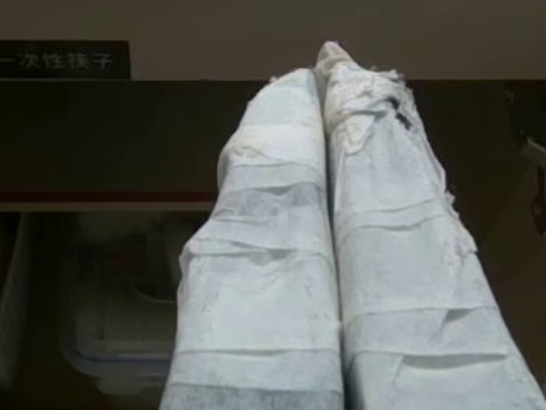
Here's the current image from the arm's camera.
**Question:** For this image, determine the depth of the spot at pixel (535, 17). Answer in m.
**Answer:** 0.39 m or so.

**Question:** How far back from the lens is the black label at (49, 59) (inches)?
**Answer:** The depth is 16 in.

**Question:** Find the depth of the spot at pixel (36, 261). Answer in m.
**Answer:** Approximately 1.09 m.

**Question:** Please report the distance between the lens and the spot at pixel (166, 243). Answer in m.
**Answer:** It's roughly 1.03 m from the lens.

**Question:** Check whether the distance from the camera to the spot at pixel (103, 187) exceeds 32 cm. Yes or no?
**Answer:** Yes

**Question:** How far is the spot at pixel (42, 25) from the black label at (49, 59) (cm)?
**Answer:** Approximately 3 cm.

